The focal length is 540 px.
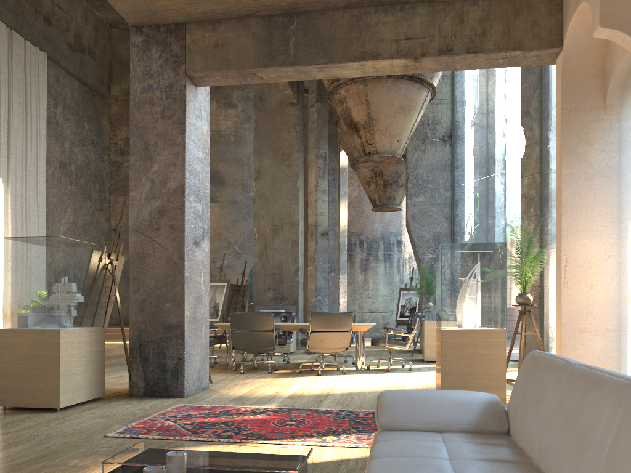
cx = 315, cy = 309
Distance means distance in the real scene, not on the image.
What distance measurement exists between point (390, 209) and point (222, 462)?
42.5 ft

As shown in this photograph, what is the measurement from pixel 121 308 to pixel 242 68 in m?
16.6

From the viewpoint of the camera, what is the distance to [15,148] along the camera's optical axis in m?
15.1

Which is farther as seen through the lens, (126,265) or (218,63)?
(126,265)

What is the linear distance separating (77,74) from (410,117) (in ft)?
45.4

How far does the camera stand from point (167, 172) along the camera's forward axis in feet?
18.3

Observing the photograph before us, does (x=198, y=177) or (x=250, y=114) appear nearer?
(x=198, y=177)

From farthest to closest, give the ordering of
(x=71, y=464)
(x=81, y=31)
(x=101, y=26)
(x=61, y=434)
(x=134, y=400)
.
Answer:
(x=101, y=26) > (x=81, y=31) > (x=134, y=400) > (x=61, y=434) > (x=71, y=464)

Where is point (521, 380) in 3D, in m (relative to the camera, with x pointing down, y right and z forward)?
(0.30, 0.88, 2.31)

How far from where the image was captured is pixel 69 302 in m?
26.7

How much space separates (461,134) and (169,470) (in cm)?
2557

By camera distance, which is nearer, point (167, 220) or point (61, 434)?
point (61, 434)

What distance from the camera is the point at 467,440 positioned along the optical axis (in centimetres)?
220

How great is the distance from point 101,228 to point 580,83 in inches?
710

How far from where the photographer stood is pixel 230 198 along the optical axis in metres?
19.5

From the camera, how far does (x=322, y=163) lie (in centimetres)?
1154

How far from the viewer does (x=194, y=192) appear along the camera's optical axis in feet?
19.0

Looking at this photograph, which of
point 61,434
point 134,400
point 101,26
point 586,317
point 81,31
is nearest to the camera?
point 61,434

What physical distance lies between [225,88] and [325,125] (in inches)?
375

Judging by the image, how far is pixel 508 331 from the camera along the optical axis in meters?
26.7

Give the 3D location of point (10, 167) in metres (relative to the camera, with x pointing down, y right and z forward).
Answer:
(-3.90, -8.36, 14.83)

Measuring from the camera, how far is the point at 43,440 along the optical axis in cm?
372

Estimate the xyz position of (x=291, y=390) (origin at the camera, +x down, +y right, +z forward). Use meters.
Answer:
(0.91, -0.27, 6.12)
